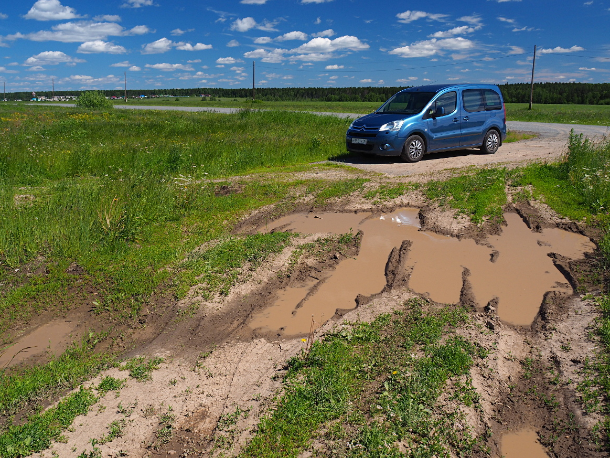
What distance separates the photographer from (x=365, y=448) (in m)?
2.64

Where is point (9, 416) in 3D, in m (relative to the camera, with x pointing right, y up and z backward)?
(-2.13, -1.35, -3.04)

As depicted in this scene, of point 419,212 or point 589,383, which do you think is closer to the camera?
point 589,383

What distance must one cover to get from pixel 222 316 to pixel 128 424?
59.2 inches

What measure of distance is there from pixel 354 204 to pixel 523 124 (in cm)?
2183

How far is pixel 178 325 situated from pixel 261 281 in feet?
3.70

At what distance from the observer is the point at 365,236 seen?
6264 mm

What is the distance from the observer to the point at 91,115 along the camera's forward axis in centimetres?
3101

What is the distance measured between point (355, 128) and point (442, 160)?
2.65m

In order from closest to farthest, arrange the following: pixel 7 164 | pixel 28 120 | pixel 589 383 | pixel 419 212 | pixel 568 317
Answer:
pixel 589 383, pixel 568 317, pixel 419 212, pixel 7 164, pixel 28 120

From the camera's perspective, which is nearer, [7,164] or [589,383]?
[589,383]

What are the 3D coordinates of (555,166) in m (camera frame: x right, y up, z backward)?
(5.71, 1.42, -9.44)

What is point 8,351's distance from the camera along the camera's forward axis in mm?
3822

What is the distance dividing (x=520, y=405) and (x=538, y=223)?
14.8ft

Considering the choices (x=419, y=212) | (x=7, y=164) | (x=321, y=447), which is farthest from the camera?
(x=7, y=164)

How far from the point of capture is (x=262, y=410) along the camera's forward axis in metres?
3.01

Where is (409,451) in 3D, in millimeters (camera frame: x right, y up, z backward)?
(659, -1396, -2629)

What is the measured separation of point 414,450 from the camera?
2635mm

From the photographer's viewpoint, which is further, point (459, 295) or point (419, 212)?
point (419, 212)

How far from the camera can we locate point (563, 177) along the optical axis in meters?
8.69

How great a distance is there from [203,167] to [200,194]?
301cm

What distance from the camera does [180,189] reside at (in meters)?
7.86

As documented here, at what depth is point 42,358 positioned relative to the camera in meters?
3.73
